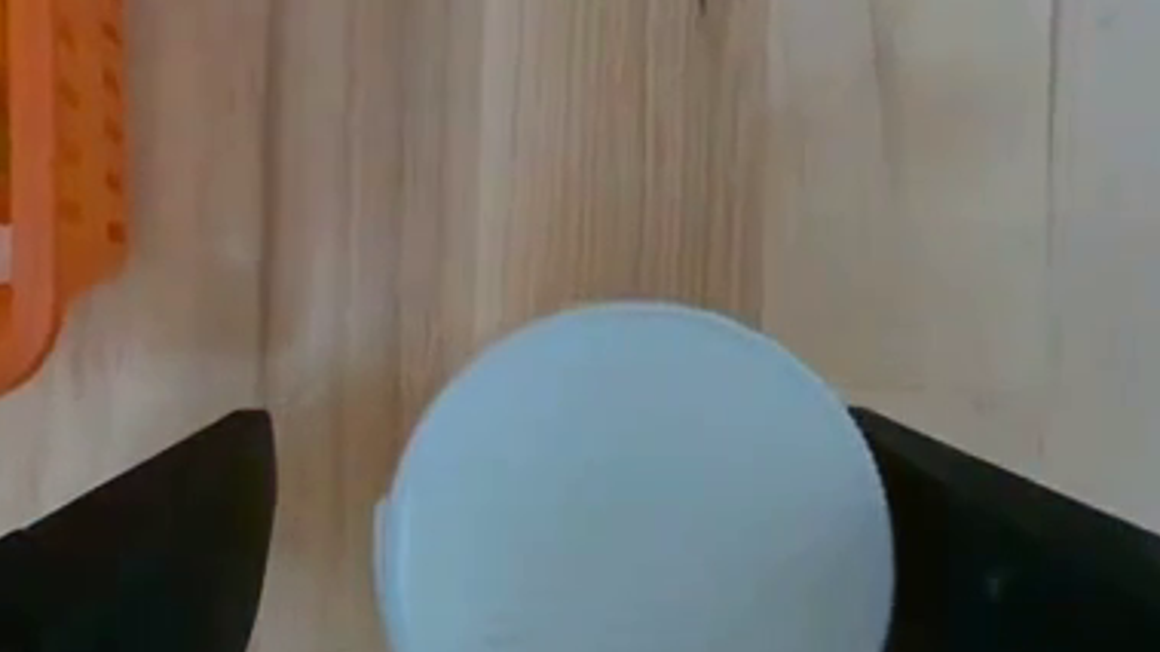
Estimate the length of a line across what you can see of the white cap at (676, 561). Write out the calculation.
Actual size ~ 4.4 cm
Opposite edges: (374, 561), (892, 561)
Size in pixels = 892 - 374 = 518 px
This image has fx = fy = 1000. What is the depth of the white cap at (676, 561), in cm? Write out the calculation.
Depth = focal length * actual size / size in pixels = 1000 * 4.4 / 518 = 8.5 cm
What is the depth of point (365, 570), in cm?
15.1
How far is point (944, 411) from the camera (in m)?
0.150
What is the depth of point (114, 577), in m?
0.069
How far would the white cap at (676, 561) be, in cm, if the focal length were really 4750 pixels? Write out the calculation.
Depth = focal length * actual size / size in pixels = 4750 * 4.4 / 518 = 40.3 cm
